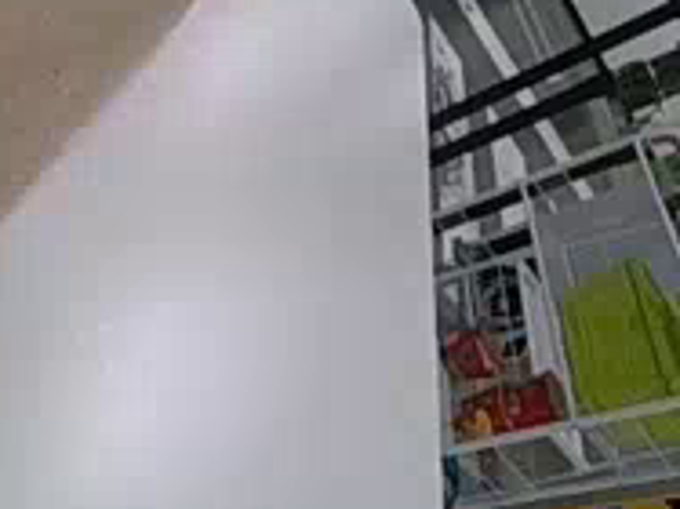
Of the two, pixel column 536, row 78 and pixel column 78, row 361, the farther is pixel column 536, row 78.
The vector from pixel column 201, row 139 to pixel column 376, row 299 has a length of 217 millimeters.
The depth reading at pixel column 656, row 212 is 2371 millimeters.
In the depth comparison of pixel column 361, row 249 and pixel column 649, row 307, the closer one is pixel column 361, row 249.
